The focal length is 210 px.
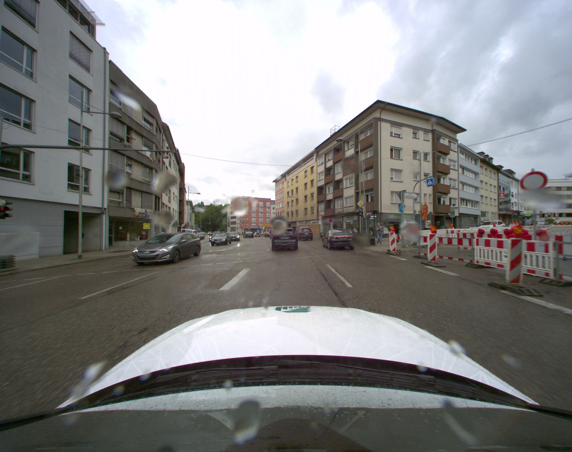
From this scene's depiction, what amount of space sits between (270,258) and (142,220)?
1853cm

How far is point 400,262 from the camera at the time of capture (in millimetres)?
8464

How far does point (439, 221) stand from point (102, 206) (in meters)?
39.9

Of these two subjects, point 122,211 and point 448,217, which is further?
point 448,217

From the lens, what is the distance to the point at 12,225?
11.7 metres

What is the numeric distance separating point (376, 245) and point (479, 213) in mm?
36403

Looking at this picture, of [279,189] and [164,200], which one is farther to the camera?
[279,189]

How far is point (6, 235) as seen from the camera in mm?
10999

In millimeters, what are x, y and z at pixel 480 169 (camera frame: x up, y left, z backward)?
(10122, -35317, -39576)

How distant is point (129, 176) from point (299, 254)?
758 inches

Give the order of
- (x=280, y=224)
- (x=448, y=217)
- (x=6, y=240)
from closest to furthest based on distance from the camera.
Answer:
1. (x=6, y=240)
2. (x=448, y=217)
3. (x=280, y=224)

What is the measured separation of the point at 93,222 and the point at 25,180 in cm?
515

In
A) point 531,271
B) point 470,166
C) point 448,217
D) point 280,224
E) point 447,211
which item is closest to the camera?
point 531,271

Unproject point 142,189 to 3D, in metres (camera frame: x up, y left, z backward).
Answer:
(3.67, 15.30, -22.23)

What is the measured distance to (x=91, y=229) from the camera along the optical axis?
17.3m

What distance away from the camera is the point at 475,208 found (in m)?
37.4

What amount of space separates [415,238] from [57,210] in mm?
21622

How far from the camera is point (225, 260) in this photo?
10.5 m

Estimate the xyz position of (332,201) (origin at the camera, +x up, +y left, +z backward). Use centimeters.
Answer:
(412, -776, -3890)

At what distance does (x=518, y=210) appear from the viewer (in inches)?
2101

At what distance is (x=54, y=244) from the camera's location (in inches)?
545

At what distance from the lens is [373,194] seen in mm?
27105
